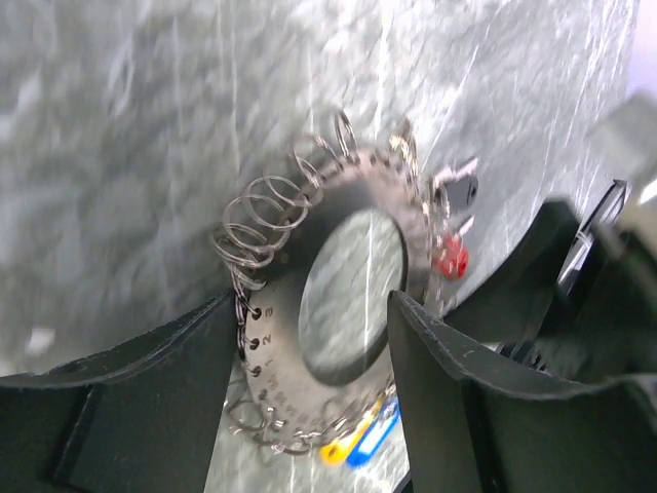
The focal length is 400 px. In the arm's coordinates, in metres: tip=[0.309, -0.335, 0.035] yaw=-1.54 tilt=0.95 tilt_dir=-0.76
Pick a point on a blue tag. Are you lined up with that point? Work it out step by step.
Blue tag: at (382, 426)
Going straight down, the gripper lands at: (276, 282)
Error right in the image ≈ 0.077 m
Error up in the image ≈ -0.112 m
Image right, in the arm's axes = (cos(yaw), sin(yaw)) = (cos(-1.54), sin(-1.54)) = (0.031, -1.000)
Image up, in the arm's axes = (-sin(yaw), cos(yaw)) = (1.000, 0.031)
Move = error right × image right + error up × image up = 0.077 × (0.031, -1.000) + (-0.112) × (1.000, 0.031) = (-0.110, -0.080) m
New position = tip + move = (0.309, -0.335) + (-0.110, -0.080) = (0.199, -0.415) m
Length of the move = √((-0.110)² + (-0.080)²) = 0.136 m
Lined up (within 0.02 m)? 0.136 ≥ 0.02, so no
